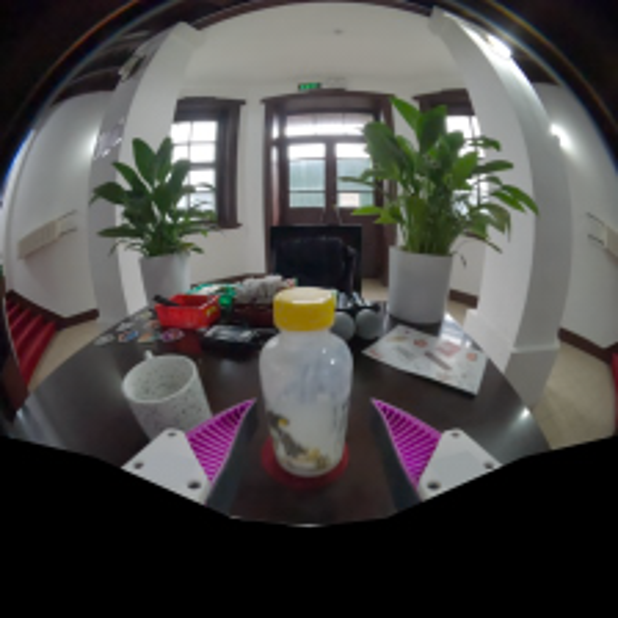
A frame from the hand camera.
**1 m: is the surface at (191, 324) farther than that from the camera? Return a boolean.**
False

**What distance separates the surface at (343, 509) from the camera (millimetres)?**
About 150 mm.

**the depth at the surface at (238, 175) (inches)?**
About 118.0 in.

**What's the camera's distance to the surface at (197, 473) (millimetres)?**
About 65 mm.

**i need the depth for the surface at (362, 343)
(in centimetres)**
About 43.5 cm.

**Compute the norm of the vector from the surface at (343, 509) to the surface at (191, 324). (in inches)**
About 18.4 in.

